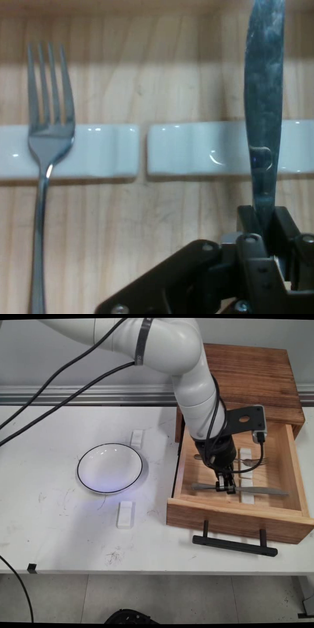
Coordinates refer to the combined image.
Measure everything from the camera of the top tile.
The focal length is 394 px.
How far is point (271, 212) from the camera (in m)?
0.177
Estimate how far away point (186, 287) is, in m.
0.117
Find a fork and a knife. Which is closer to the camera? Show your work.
Fork: at (47, 137), depth ≈ 24.7 cm
Knife: at (263, 98), depth ≈ 17.6 cm
Comparison: 17.6 < 24.7
Answer: knife
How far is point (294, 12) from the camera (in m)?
0.275
